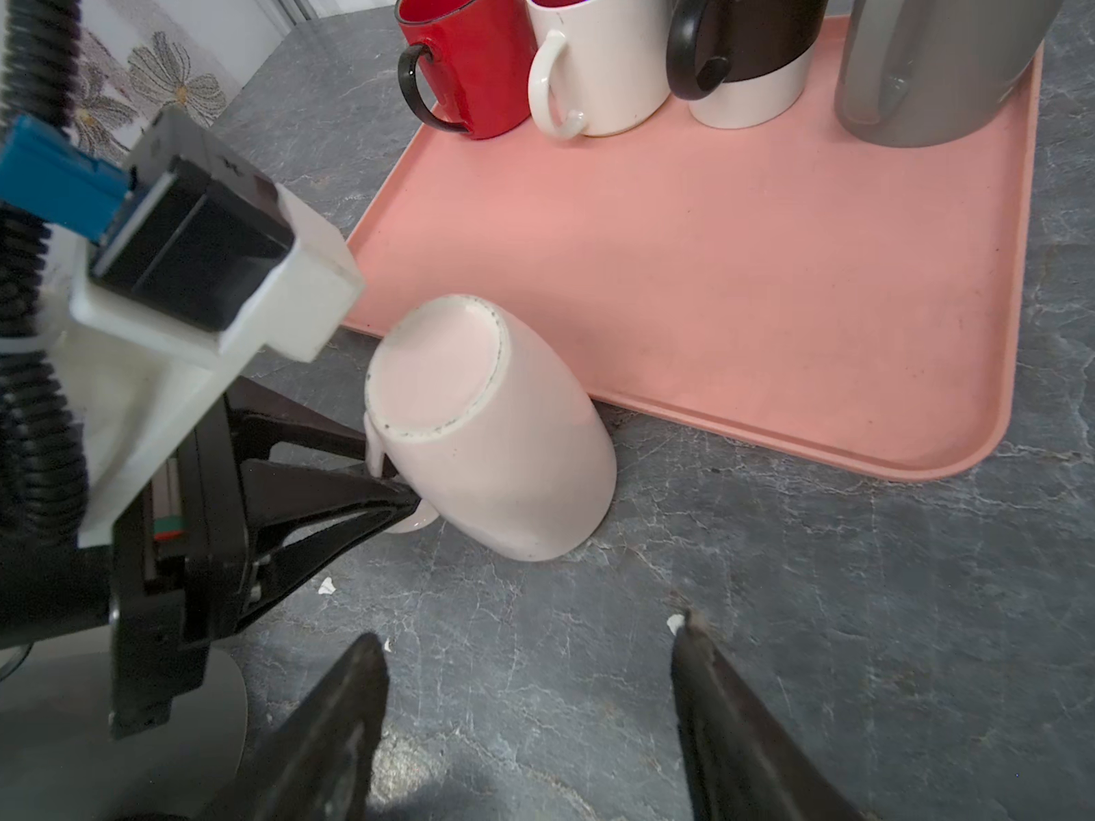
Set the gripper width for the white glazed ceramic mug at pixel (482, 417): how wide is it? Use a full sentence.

The true width of the white glazed ceramic mug at pixel (482, 417) is 6.5 centimeters.

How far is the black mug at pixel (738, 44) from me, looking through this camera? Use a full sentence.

The black mug at pixel (738, 44) appears at a camera distance of 24.0 centimeters.

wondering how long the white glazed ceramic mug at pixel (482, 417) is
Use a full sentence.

The physical length of the white glazed ceramic mug at pixel (482, 417) comes to roughly 11.5 centimeters.

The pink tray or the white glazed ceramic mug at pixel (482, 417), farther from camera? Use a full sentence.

From the camera's viewpoint, the farther of the pink tray and the white glazed ceramic mug at pixel (482, 417) is the pink tray.

